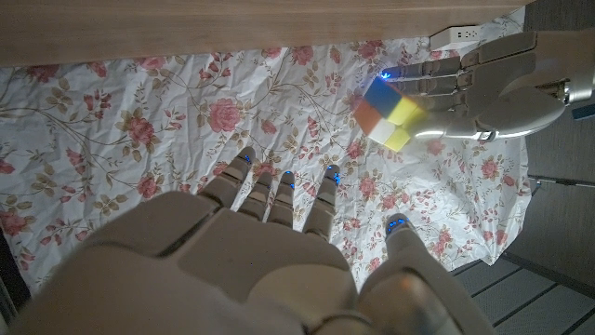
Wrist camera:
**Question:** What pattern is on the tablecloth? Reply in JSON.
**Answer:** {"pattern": "floral"}

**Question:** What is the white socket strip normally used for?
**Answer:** Plugging in electrical devices

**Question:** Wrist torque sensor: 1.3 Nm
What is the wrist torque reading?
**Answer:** The wrist torque sensor reads 1.3 Nm.

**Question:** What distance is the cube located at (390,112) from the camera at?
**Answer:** 0.205m

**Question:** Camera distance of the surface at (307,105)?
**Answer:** 0.591m

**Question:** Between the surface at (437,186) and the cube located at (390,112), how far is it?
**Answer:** 0.656m

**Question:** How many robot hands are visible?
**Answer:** Two hands

